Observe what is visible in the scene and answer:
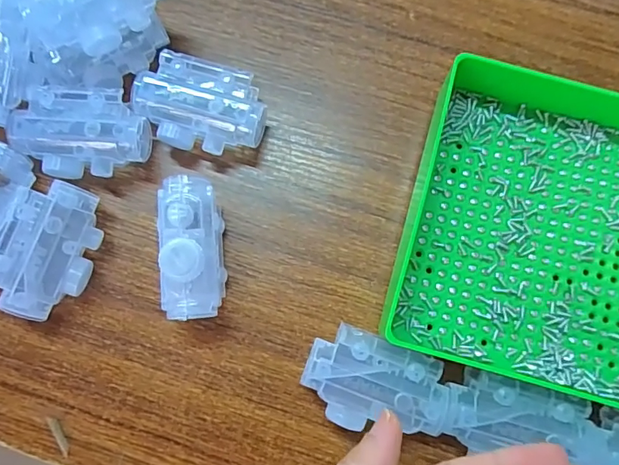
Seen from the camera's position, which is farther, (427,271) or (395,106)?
(395,106)

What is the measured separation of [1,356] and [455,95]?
0.28m

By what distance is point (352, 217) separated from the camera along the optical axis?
0.27 metres

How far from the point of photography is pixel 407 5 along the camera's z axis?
288 millimetres

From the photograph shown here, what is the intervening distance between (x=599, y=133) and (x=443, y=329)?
136 mm

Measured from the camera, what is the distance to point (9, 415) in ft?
0.79

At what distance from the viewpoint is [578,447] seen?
0.730 ft

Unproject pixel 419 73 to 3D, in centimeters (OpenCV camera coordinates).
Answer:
(6.4, -9.3, 28.2)

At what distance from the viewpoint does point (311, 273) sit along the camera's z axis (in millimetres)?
260

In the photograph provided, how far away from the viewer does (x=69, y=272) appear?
0.23m

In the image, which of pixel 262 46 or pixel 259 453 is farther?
pixel 262 46

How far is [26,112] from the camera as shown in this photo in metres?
0.24

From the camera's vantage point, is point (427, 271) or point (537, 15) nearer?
point (427, 271)

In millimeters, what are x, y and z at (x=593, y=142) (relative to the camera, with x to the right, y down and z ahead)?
(152, -48, 262)

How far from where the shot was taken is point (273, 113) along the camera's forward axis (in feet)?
0.90

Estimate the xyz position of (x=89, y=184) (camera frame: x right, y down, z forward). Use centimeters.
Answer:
(-12.3, -2.7, 26.1)

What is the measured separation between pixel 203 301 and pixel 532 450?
0.15m

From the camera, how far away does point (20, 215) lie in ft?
0.75

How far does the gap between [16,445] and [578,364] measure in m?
0.29

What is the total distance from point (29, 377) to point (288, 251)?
152 mm

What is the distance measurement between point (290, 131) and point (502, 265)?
13.6 cm
